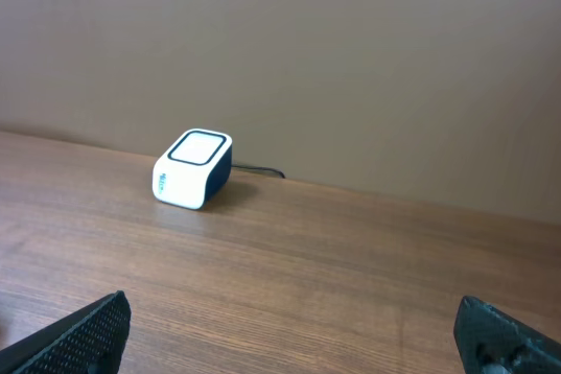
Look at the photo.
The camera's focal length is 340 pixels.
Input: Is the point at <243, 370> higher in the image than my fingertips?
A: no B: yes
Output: A: no
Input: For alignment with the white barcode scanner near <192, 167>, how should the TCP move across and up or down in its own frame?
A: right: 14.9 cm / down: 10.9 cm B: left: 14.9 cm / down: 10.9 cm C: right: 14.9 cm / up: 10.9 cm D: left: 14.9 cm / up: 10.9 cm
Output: B: left: 14.9 cm / down: 10.9 cm
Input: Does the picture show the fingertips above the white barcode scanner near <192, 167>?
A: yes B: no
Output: B: no
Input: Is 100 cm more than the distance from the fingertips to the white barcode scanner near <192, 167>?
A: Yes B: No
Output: A: Yes
